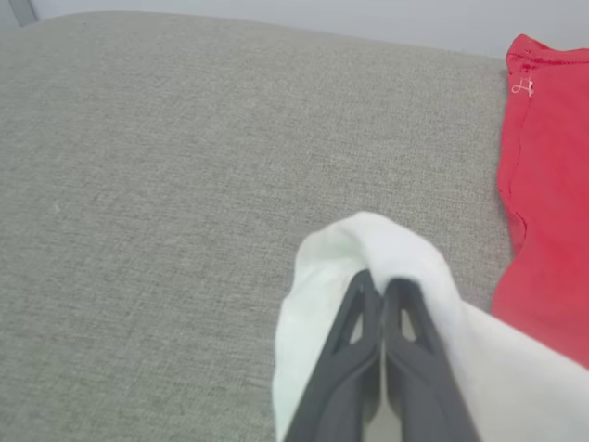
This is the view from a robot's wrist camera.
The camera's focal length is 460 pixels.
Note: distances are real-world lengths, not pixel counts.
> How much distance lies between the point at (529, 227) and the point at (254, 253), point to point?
11.8 centimeters.
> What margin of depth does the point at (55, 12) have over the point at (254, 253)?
48.1 centimeters.
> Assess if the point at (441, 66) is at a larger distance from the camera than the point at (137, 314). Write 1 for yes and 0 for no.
1
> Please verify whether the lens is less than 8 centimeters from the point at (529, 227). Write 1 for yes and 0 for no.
0
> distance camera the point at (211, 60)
32.9 centimeters.
